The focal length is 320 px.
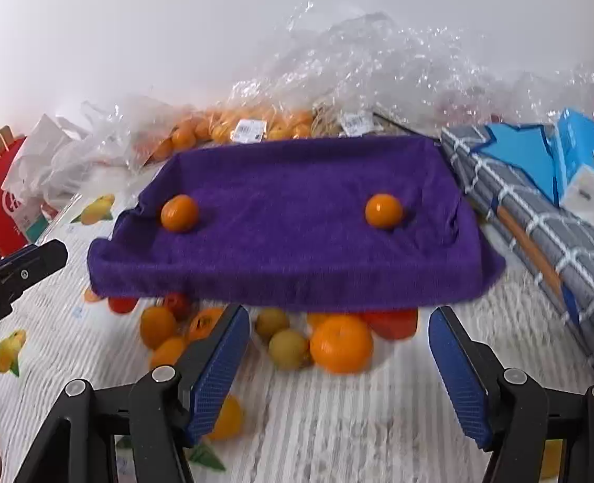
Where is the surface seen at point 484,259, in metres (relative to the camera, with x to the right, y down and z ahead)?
(0.153, 0.016, 0.235)

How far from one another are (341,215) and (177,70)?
0.431m

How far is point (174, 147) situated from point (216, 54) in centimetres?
17.4

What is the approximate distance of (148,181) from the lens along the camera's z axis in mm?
437

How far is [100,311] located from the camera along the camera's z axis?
27.1 cm

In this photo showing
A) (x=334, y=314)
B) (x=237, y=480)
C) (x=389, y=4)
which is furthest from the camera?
(x=389, y=4)

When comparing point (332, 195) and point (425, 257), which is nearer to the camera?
point (425, 257)

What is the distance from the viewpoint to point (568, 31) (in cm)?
30.5

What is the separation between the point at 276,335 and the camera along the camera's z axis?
0.680 ft

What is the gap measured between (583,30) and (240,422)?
2.309 ft

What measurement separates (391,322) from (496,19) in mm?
484

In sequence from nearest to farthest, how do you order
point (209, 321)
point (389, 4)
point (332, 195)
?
point (209, 321)
point (332, 195)
point (389, 4)

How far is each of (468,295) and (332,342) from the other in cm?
10.9

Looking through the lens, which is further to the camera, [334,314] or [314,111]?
[314,111]

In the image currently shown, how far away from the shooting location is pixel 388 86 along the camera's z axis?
0.411 m

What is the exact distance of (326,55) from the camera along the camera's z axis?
43.1 centimetres

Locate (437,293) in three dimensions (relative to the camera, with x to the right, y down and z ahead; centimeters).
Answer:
(10.0, 3.9, 21.6)

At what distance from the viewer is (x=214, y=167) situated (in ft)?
1.303

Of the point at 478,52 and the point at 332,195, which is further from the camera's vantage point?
the point at 478,52

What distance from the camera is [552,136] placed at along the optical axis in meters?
0.304

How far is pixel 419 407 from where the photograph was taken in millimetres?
173

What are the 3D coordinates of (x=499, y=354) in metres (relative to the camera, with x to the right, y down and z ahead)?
(0.137, 0.081, 0.182)

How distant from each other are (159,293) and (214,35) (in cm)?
43.0
